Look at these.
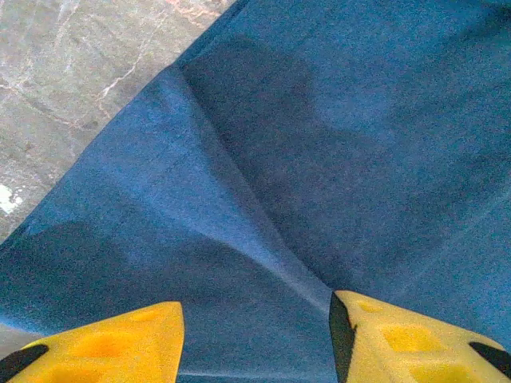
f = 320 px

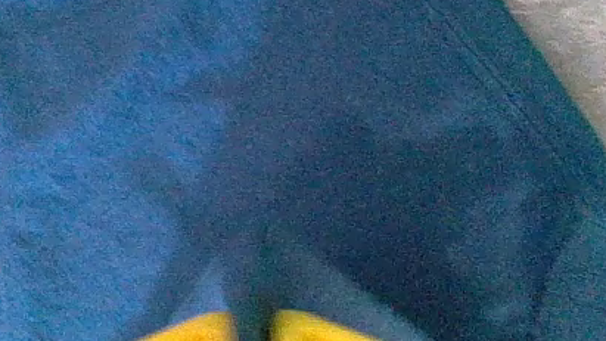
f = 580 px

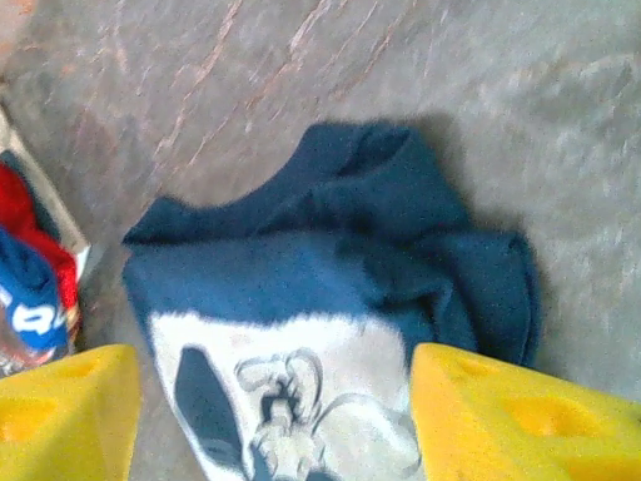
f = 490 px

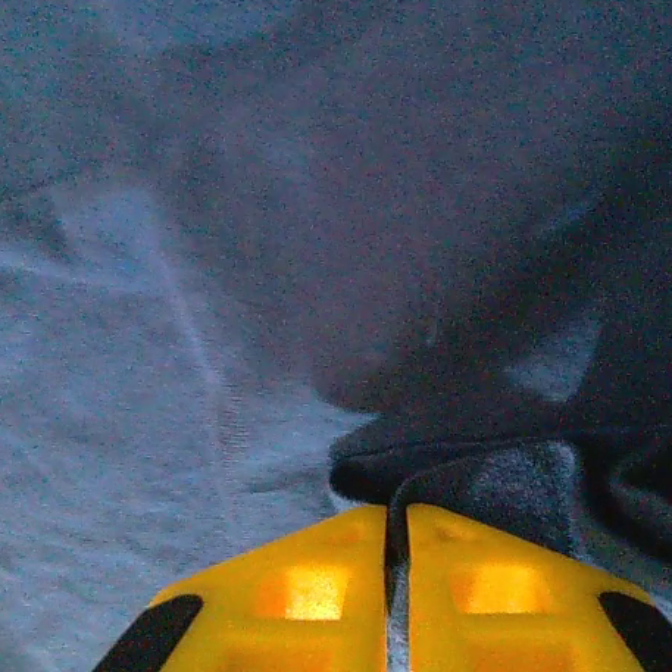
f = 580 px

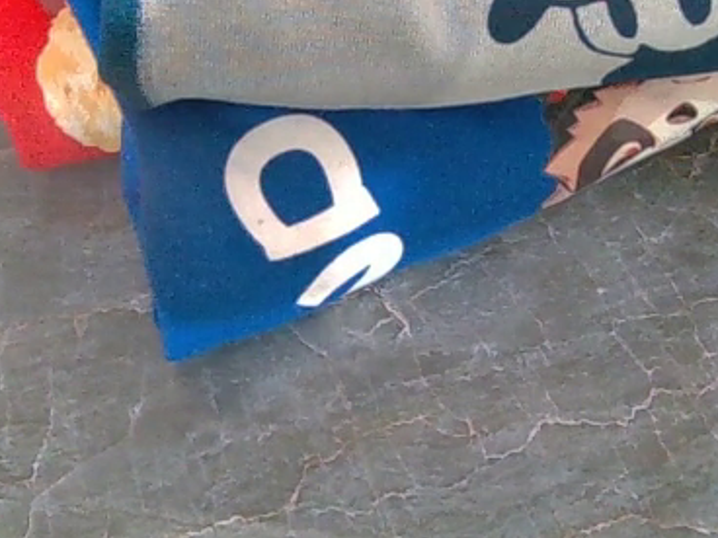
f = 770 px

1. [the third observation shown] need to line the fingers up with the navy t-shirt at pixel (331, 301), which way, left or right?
Right
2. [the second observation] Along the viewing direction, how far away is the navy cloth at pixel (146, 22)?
0.186 meters
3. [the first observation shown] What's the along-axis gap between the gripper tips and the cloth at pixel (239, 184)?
0.055 meters
